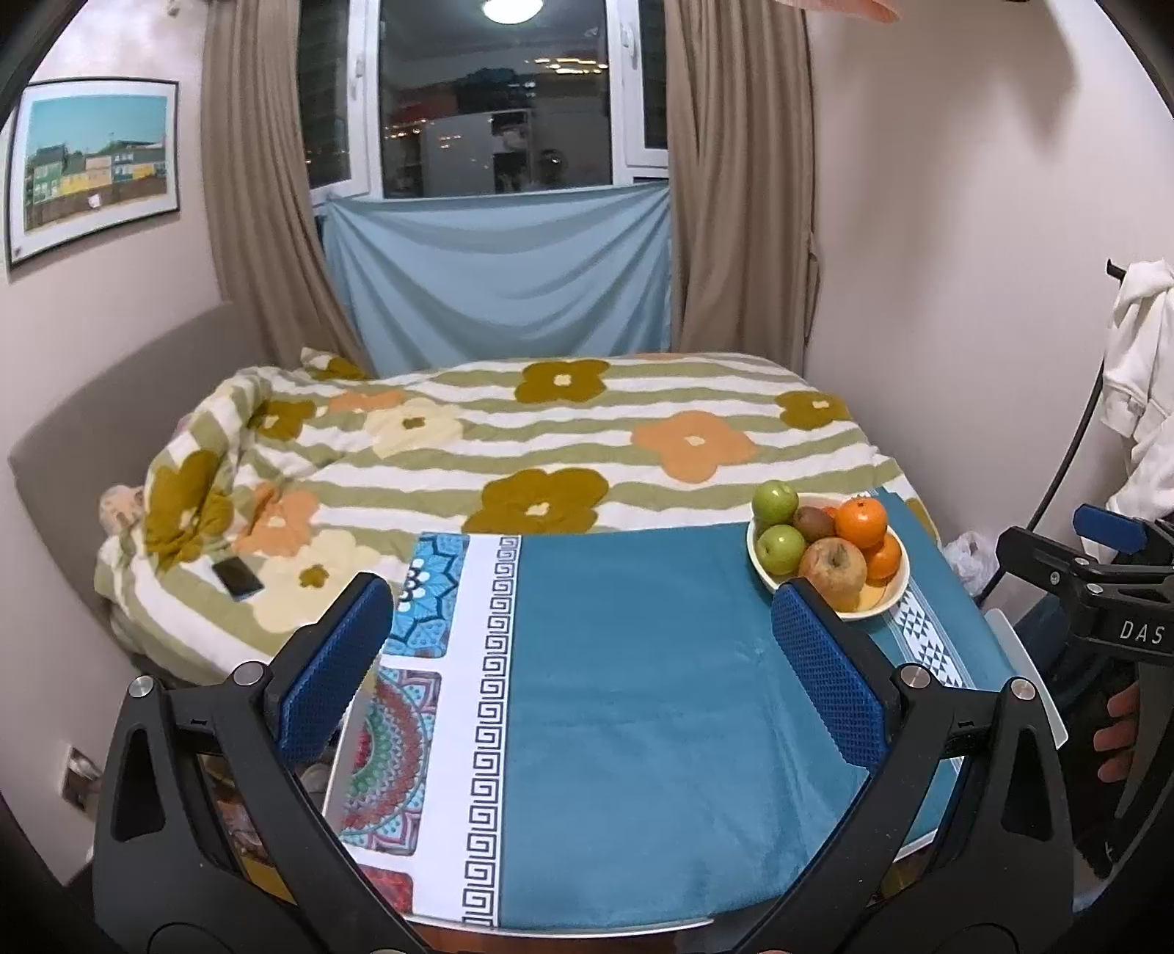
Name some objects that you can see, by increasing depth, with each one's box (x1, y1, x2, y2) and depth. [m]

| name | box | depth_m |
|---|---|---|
| light blue cloth | [500, 495, 1013, 929] | 0.291 |
| fruit bowl | [746, 493, 910, 621] | 0.395 |
| orange fruit | [835, 497, 888, 550] | 0.398 |
| orange fruit | [864, 533, 902, 585] | 0.399 |
| green apple | [755, 525, 807, 577] | 0.425 |
| brown kiwi | [792, 506, 836, 544] | 0.430 |
| green apple | [752, 480, 799, 530] | 0.454 |
| black smartphone | [213, 557, 264, 600] | 0.667 |
| floral striped blanket | [95, 351, 925, 682] | 0.913 |
| beige curtain | [666, 0, 817, 374] | 1.169 |
| light blue cloth | [324, 183, 670, 376] | 1.529 |

